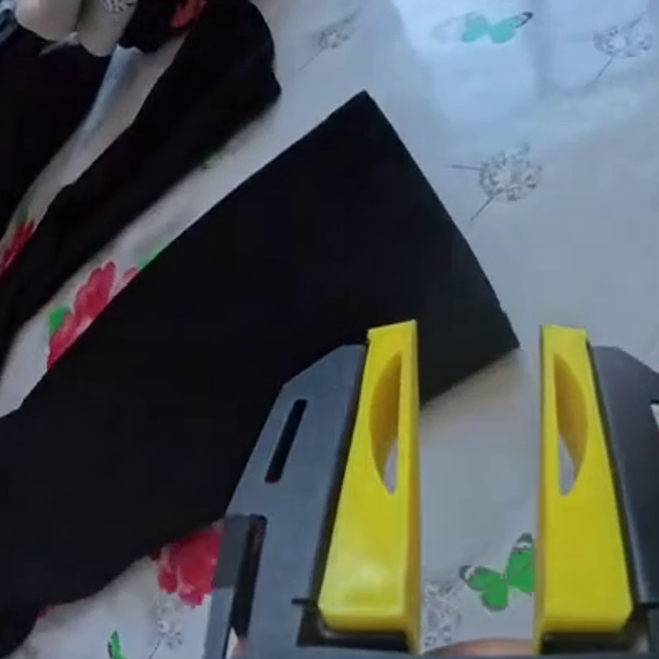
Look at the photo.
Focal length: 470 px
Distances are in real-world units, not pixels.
The Euclidean distance from the spot at column 526, row 430 to the spot at column 189, row 494 measures 7.2 inches.
The Euclidean distance from the spot at column 609, row 136 to the spot at column 77, row 203 measures 19.3 inches.
The Euclidean distance from the spot at column 107, row 203 to the spot at column 482, row 562 measures 17.1 inches.
The range from the camera to the spot at column 526, row 430 is 7.0 inches.
Relative to the camera, the spot at column 189, row 494 sits at a depth of 9.8 inches.
Along the optical axis, the spot at column 107, row 203 is offset behind the spot at column 482, row 562 by 10.1 inches.
